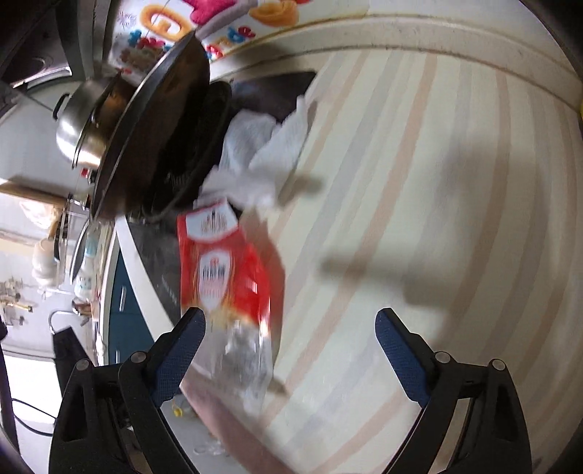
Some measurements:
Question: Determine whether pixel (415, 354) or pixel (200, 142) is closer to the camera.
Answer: pixel (415, 354)

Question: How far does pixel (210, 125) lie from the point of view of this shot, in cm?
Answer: 22.2 centimeters

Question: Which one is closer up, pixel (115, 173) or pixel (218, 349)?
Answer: pixel (115, 173)

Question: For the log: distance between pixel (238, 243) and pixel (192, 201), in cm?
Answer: 9.9 centimeters

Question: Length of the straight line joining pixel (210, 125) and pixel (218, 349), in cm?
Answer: 25.2 centimeters

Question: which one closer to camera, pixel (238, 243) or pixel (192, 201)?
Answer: pixel (238, 243)

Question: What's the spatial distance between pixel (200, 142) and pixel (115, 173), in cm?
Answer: 10.8 centimeters

